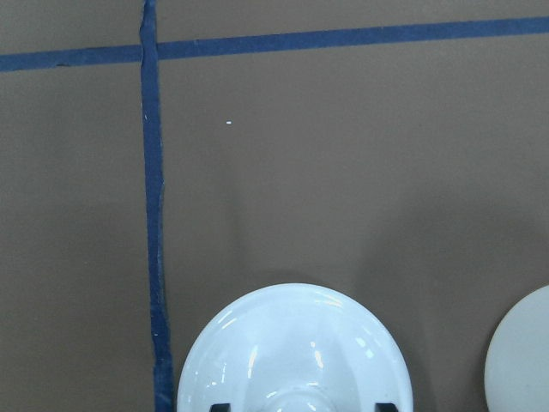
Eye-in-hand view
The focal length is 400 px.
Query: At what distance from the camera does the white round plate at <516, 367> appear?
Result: 20.0 cm
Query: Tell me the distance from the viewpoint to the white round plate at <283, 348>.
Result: 19.8 cm
